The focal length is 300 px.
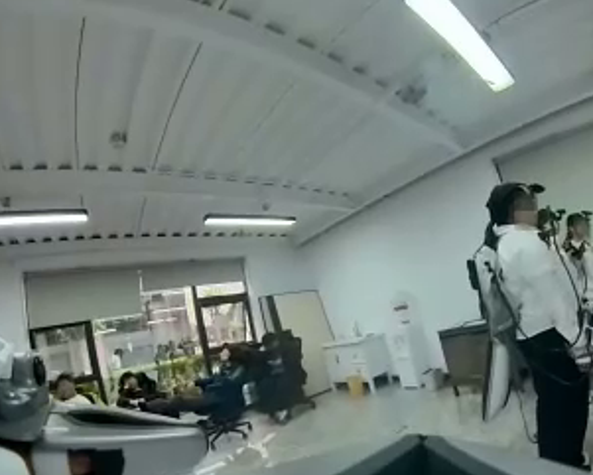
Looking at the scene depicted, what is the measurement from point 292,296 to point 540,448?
14.513ft

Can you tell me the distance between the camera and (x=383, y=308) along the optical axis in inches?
158.85

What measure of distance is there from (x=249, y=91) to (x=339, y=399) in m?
3.742

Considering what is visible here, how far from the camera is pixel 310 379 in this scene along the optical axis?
448.3cm

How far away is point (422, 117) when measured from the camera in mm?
2582

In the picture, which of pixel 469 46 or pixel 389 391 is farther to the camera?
pixel 389 391

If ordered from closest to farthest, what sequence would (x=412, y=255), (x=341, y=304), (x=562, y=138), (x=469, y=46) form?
(x=469, y=46) < (x=562, y=138) < (x=412, y=255) < (x=341, y=304)

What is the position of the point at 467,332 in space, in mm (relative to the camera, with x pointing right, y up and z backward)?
(1604, -898, -2451)

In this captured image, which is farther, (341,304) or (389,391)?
(341,304)

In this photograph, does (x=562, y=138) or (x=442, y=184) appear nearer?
(x=562, y=138)

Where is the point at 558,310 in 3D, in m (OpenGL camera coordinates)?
(0.952, -0.246, -0.798)

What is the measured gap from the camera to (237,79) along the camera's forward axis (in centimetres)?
222.2

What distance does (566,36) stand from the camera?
1557mm

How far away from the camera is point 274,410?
3.621 metres

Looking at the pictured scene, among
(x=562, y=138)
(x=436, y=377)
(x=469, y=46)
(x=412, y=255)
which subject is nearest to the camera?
(x=469, y=46)

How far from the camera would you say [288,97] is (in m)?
2.448

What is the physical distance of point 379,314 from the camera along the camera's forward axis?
4092 mm

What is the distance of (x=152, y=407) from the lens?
311.8 centimetres

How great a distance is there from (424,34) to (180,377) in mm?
5055

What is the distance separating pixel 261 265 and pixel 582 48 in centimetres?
518.2

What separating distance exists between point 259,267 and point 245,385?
2.112 m

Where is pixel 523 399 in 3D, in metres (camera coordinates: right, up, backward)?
(1.819, -1.357, -1.768)

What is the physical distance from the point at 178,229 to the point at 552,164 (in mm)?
5027
